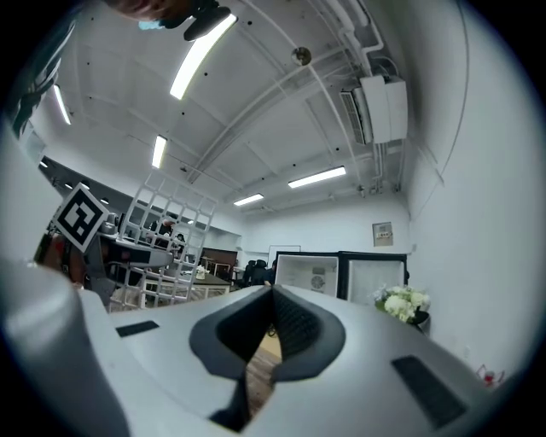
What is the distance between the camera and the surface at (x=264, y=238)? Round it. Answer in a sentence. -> Its depth is about 16ft.
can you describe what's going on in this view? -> it's a wide fisheye view of a big white room with long lights on the ceiling, seen from behind a gripper with dark fingers. there's a white grid-like frame and a black and white square marker on the left, and pale flowers on the right. a dark-framed panel or case stands toward the back.
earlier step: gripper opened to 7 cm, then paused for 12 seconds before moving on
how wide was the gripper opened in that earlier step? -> it was opened to 7 cm.
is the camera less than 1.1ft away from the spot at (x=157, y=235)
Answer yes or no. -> Yes.
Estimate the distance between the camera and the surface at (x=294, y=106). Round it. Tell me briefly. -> Around 6ft.
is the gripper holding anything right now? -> no, there's nothing visible between its dark fingers.
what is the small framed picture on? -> it's hanging on the white wall at the back of the room.
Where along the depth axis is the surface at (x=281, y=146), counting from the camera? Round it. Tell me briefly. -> Close to 8ft.
